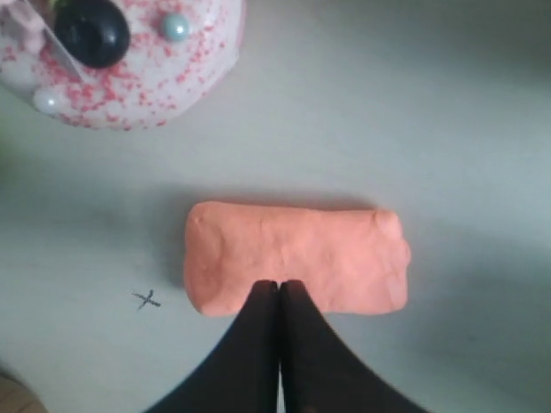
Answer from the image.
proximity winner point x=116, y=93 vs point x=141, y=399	point x=116, y=93
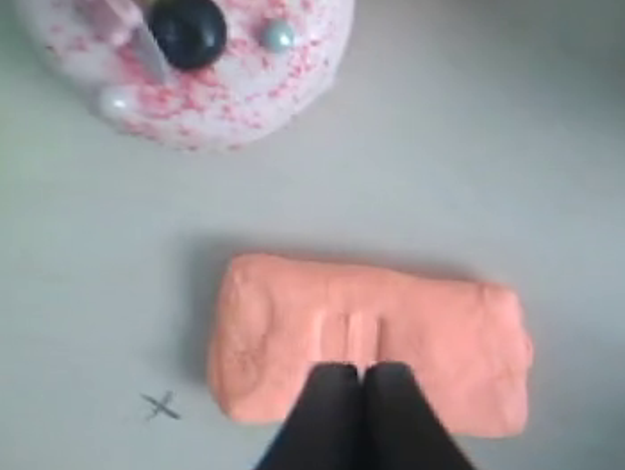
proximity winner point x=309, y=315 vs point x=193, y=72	point x=193, y=72
